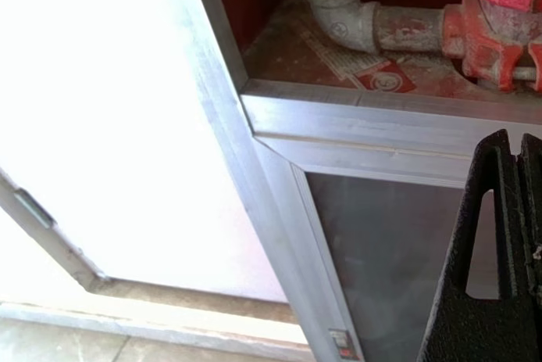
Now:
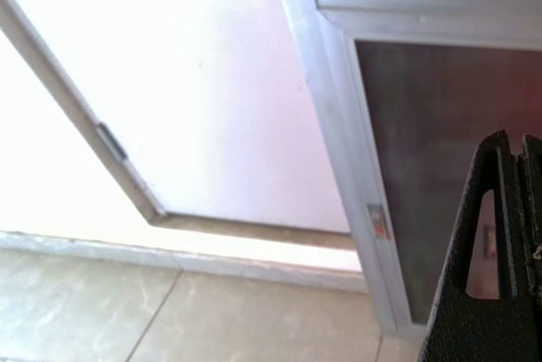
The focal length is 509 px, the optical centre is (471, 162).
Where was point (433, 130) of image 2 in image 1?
[411, 267]
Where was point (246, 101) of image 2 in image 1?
[192, 174]
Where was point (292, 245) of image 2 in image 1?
[252, 319]
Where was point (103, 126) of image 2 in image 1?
[23, 191]
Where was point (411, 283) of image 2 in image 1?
out of view
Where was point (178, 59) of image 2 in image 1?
[107, 128]
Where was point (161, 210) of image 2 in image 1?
[102, 275]
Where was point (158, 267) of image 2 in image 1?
[101, 333]
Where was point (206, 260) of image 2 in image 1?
[156, 328]
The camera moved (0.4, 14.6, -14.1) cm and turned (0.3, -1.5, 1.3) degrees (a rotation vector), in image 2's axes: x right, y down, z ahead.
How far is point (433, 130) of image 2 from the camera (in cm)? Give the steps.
In image 1: (411, 267)
Lens distortion: small
Without the rotation = (411, 267) rotated by (-0.3, 1.5, -1.3) degrees = (427, 271)
Shift in y = 271 - 130 = 141 px
Pixels from centre = 271 - 162 = 109 px
Depth = (focal length × move down - pixels from centre × move ahead) / shift = (509 × 14.6 - 109 × (-14.1)) / 141 = (7431.4 - (-1536.9)) / 141 = 8968.3 / 141 = 63.6 cm
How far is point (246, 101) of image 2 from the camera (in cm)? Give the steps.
In image 1: (192, 174)
Lens distortion: small
Without the rotation = (192, 174) rotated by (-0.3, 1.5, -1.3) degrees = (209, 183)
Shift in y = 183 - 101 = 82 px
Pixels from centre = 183 - 162 = 21 px
Depth = (focal length × move down - pixels from centre × move ahead) / shift = (509 × 14.6 - 21 × (-14.1)) / 82 = (7431.4 - (-296.1)) / 82 = 7727.5 / 82 = 94.2 cm
